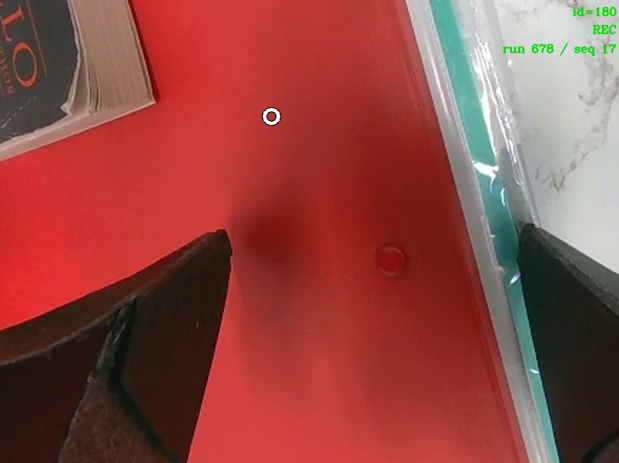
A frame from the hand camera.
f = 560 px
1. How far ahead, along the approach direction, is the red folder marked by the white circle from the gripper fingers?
2.8 centimetres
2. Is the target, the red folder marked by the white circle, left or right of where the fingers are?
Left
